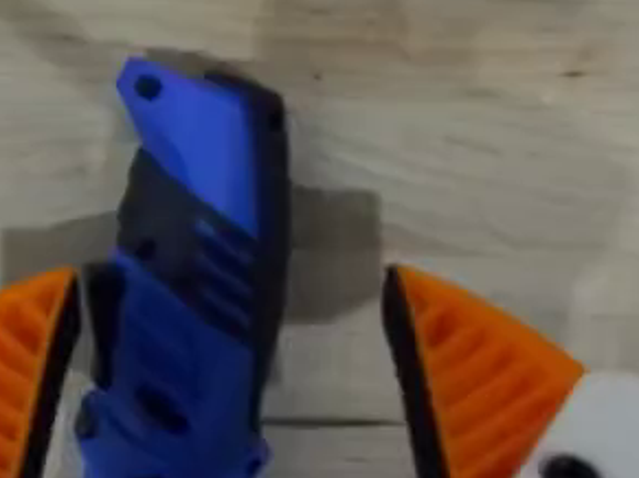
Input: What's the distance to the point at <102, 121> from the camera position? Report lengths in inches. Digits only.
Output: 9.0
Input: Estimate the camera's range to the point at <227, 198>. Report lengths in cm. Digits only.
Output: 20.5
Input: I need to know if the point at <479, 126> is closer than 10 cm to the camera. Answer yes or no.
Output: No.
